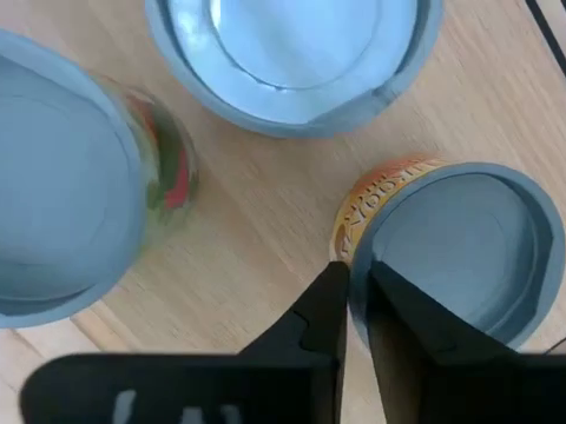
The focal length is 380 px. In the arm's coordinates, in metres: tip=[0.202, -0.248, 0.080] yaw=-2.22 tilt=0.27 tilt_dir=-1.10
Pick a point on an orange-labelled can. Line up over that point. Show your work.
Orange-labelled can: pixel (456, 252)
Spot straight below the gripper: (334, 252)
Gap right in the image ≈ 0.034 m
Gap up in the image ≈ 0.005 m
Image right, in the arm's axes = (cos(yaw), sin(yaw)) = (cos(-2.22), sin(-2.22)) = (-0.605, -0.797)
Image up, in the arm's axes = (-sin(yaw), cos(yaw)) = (0.797, -0.605)
Move = gap right × image right + gap up × image up = 0.034 × (-0.605, -0.797) + 0.005 × (0.797, -0.605) = (-0.017, -0.030) m
Goal = tip + move = (0.202, -0.248) + (-0.017, -0.030) = (0.185, -0.278) m
Length of the move = √((-0.017)² + (-0.030)²) = 0.034 m
Lined up before the move (within 0.02 m)? 0.034 ≥ 0.02, so no
